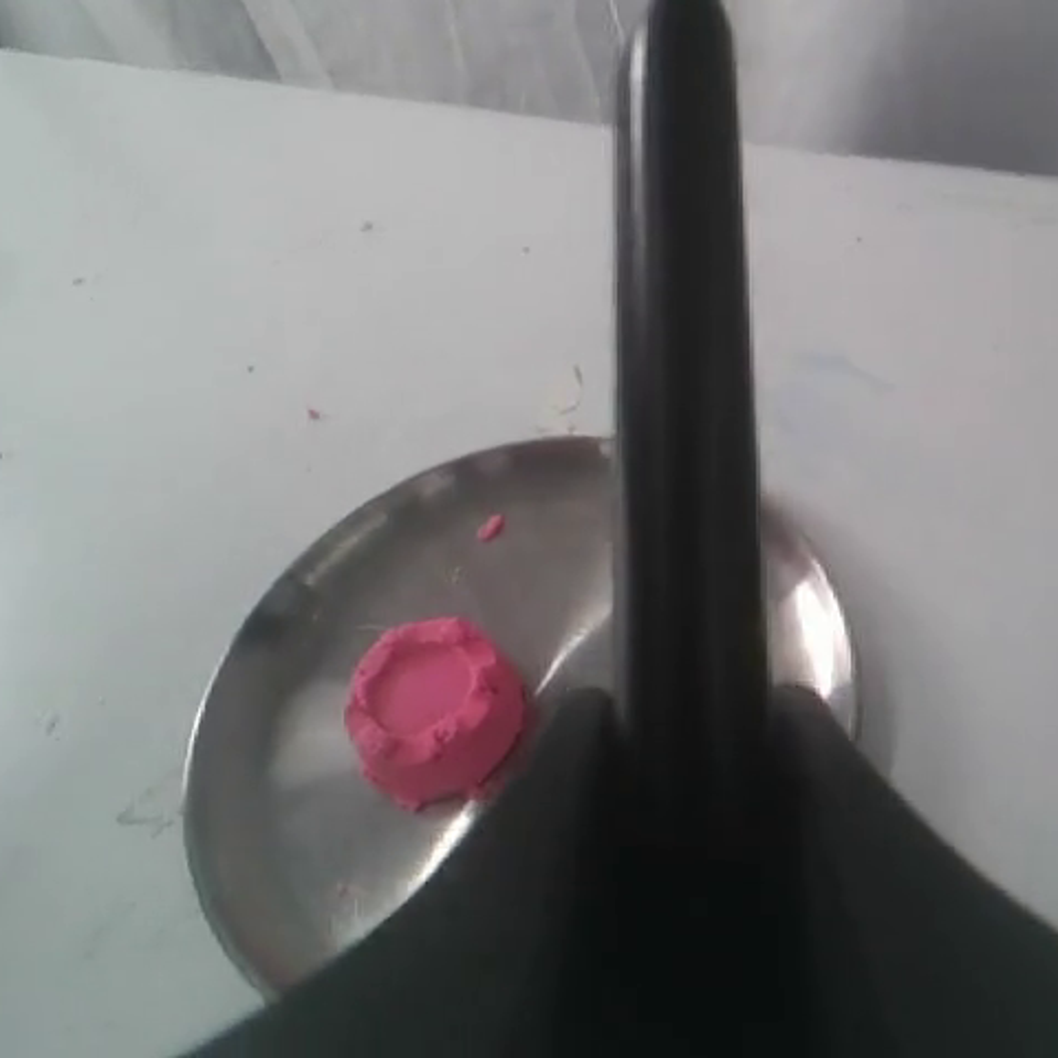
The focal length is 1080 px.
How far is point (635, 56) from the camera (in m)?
0.119
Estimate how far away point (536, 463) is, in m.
0.501
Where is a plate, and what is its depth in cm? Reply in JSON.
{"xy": [298, 640], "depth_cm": 45.4}
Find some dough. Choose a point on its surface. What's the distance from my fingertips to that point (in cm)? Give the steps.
Where the fingertips would meet: pixel (664, 763), depth: about 12.0 cm
Dough: pixel (430, 713), depth: about 40.7 cm
Ahead = object depth - fingertip depth = 40.7 - 12.0 = 28.7 cm
Right of the fingertips: about -8.9 cm
Down from the fingertips: about 5.7 cm
Total distance = sqrt(ahead^2 + right^2 + down^2) = sqrt(28.7^2 + (-8.9)^2 + 5.7^2) = 30.6 cm
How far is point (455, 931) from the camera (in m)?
0.070
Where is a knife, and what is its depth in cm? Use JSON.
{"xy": [684, 331], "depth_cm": 10.9}
